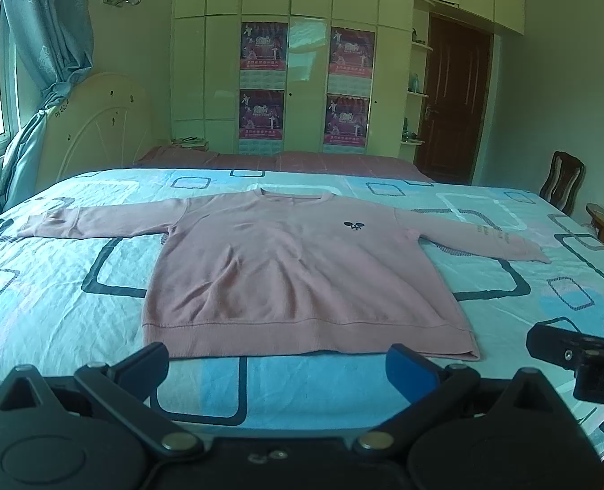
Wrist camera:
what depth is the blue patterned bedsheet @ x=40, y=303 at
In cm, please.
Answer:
38.6 centimetres
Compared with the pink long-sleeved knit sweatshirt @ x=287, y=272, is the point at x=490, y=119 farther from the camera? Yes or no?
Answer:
yes
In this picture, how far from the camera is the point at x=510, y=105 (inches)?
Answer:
115.4 inches
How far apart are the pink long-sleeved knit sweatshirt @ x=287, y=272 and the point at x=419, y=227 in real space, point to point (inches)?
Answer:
14.8 inches
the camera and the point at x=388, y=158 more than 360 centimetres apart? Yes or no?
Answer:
no
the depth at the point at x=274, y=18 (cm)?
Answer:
237.5 centimetres
